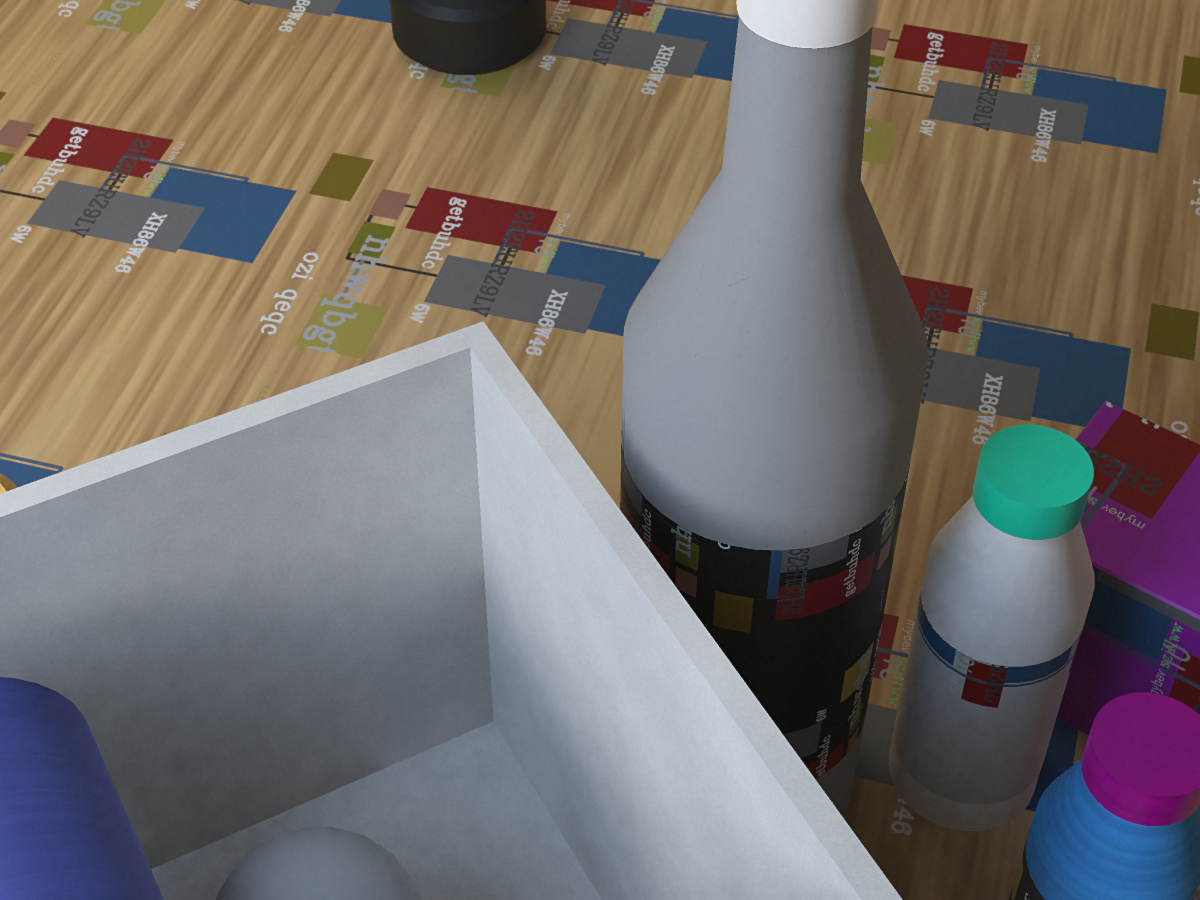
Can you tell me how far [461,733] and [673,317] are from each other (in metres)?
0.21

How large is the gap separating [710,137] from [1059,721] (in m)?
0.32

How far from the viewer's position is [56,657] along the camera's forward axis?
509 mm

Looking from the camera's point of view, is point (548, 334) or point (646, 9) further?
point (646, 9)

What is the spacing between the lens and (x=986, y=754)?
1.886ft

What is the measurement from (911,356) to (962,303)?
0.31 m

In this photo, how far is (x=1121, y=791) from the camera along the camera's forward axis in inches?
18.20

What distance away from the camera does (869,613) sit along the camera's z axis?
0.53 metres

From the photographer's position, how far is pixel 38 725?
1.535 feet

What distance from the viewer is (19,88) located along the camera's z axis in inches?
34.06

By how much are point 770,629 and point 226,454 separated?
5.80 inches

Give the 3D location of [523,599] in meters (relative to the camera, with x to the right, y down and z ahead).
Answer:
(-0.021, 0.042, 0.546)

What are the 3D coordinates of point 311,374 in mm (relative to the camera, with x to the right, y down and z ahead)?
(-110, -29, 742)

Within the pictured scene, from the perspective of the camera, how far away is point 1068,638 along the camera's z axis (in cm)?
54.3

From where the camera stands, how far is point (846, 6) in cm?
39.9

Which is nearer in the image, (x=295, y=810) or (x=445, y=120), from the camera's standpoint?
(x=295, y=810)

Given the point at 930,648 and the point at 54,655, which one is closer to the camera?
the point at 54,655

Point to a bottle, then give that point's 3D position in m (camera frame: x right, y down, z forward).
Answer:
[995, 633], at (0.108, 0.050, 0.535)
